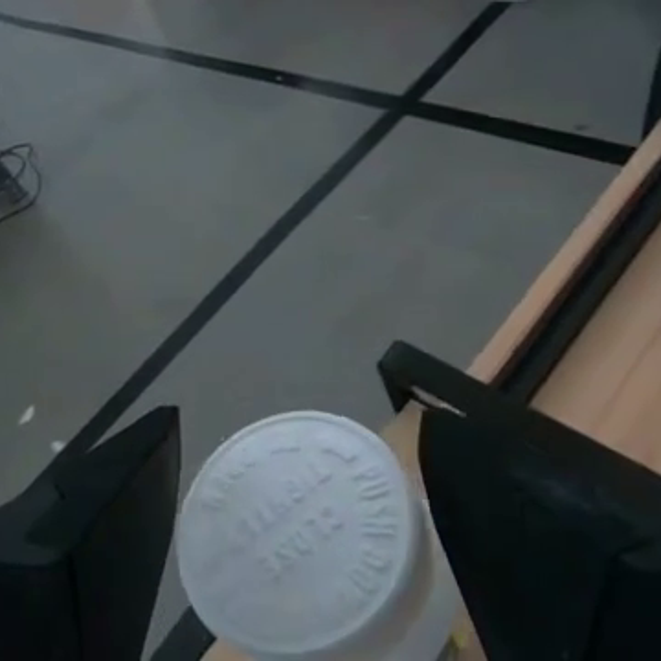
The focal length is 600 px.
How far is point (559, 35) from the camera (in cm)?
181.1
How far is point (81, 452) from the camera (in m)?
1.542
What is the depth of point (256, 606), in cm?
9.0
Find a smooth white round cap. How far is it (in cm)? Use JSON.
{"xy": [300, 535], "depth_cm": 9.5}
